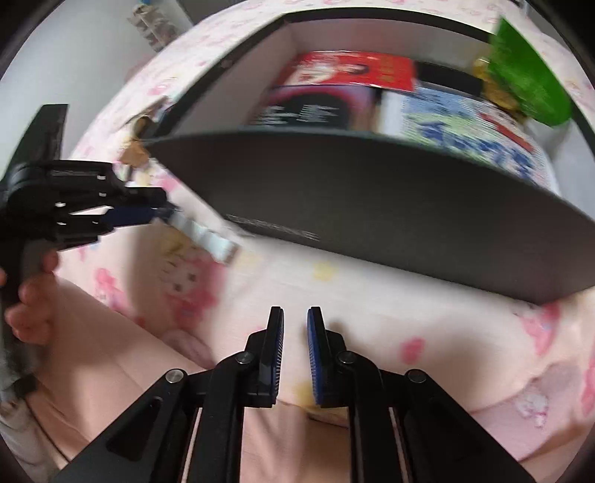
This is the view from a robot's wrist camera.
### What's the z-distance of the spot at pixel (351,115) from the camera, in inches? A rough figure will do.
6 in

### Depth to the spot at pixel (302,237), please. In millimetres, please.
154 mm

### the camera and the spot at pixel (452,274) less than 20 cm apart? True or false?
True

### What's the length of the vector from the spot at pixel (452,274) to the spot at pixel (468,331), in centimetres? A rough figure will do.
4 cm

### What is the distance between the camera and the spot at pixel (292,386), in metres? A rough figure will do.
0.14 m

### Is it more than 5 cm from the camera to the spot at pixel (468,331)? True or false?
True

